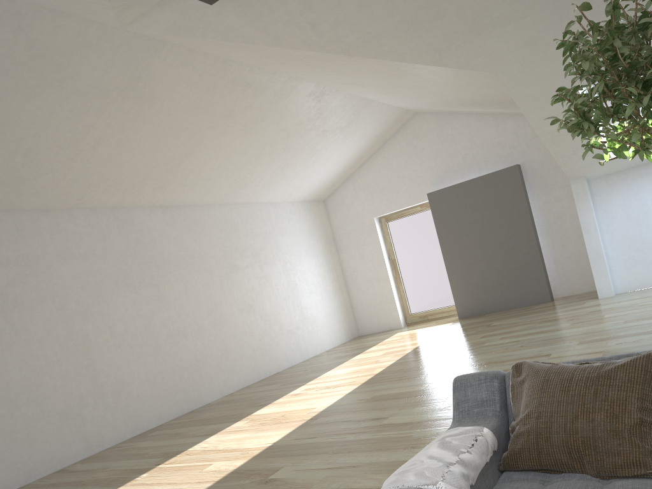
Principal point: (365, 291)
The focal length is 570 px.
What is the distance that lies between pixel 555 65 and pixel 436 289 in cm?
545

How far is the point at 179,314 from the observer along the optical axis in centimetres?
761

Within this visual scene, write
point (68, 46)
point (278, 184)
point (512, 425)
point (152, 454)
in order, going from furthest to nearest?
point (278, 184)
point (152, 454)
point (68, 46)
point (512, 425)

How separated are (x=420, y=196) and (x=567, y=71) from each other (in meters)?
7.98

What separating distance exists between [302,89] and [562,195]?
4.43 m

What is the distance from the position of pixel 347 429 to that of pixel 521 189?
5.79 meters

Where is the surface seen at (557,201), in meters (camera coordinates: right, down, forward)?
(3.06, -1.43, 9.00)

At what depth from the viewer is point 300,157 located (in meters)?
8.85

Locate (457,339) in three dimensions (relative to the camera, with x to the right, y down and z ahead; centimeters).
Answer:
(126, 65, 768)

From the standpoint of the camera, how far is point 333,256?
36.2 ft

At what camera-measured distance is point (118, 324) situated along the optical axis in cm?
680

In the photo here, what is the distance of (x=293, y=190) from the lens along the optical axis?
9813 mm

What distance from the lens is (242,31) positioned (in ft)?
16.0

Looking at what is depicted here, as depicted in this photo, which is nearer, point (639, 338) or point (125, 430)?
point (639, 338)

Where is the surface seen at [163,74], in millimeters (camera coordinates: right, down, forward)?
(-1966, -2117, 5524)

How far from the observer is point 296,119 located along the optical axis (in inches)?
305

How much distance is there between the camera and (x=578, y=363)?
1.95 metres

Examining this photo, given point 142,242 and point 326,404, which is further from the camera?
point 142,242

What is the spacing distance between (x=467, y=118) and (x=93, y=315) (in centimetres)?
653

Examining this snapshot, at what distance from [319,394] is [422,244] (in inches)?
193

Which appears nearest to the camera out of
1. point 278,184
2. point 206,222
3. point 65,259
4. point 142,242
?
point 65,259

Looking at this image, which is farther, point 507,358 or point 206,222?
point 206,222

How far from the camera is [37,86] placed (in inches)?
188
